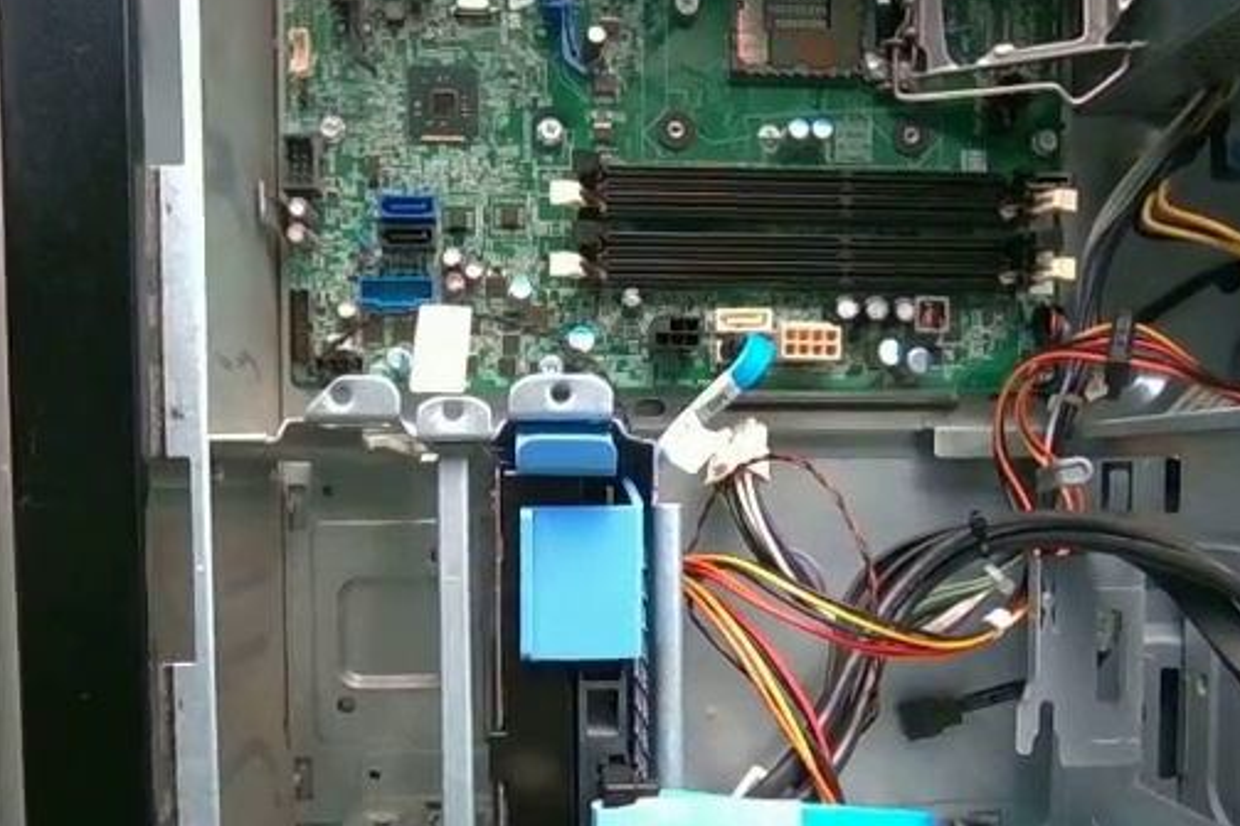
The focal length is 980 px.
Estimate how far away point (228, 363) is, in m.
0.249
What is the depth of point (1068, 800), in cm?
31.6
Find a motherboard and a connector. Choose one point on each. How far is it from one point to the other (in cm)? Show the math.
Motherboard: pixel (615, 149), depth ≈ 30.1 cm
Connector: pixel (807, 341), depth ≈ 29.6 cm
Difference across the image ≈ 8.4 cm
Depth difference = 30.1 − 29.6 = 0.5 cm
Straight-line distance = √(difference across the image² + depth difference²) = √(8.4² + 0.5²) = 8.4 cm
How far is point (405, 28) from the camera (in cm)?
29.6
